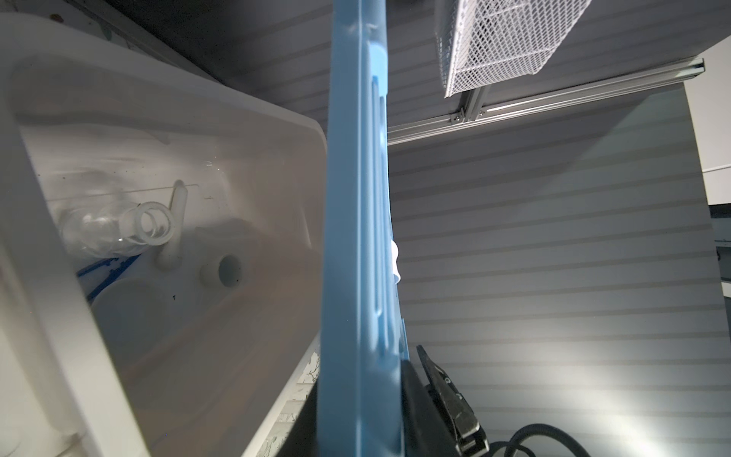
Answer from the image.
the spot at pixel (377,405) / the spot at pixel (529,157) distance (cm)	76.5
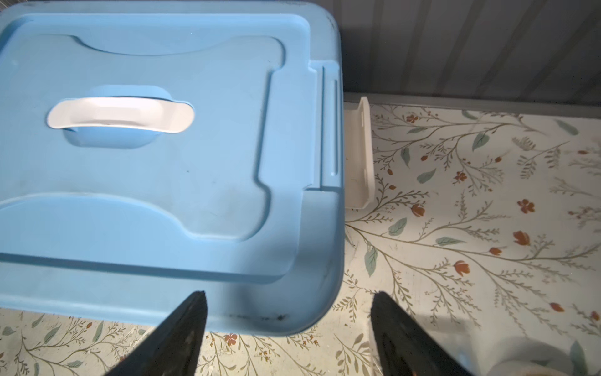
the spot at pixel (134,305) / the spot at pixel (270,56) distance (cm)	17.6
